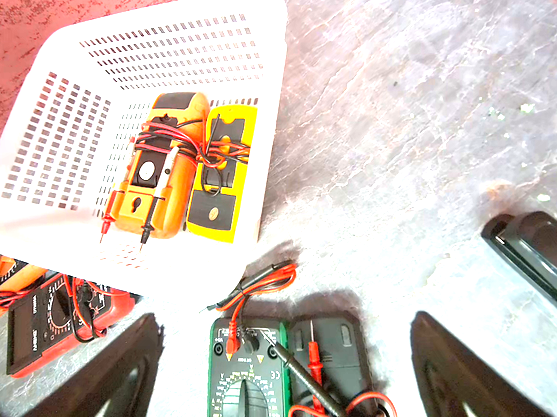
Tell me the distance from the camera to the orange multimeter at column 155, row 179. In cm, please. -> 29.0 cm
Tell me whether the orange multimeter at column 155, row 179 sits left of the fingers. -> Yes
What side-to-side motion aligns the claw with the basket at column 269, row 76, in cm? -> 1.1 cm left
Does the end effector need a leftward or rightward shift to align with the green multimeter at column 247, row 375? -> Left
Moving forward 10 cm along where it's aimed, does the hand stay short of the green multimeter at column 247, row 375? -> No
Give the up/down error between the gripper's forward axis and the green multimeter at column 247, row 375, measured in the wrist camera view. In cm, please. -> 17.0 cm down
